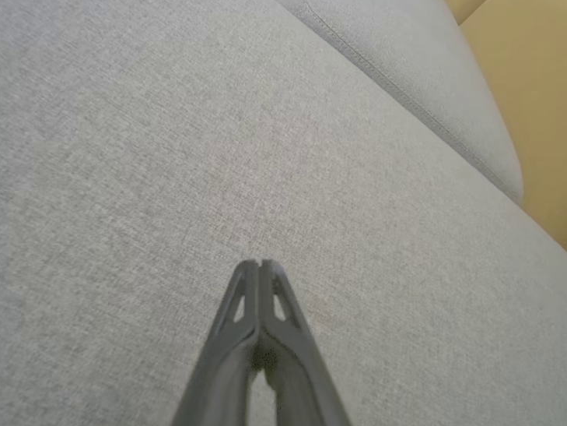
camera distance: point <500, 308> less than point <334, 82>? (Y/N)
Y

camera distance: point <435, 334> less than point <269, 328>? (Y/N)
N

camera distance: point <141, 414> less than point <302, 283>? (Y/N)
Y

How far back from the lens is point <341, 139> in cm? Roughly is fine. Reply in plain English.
That's 26 cm.

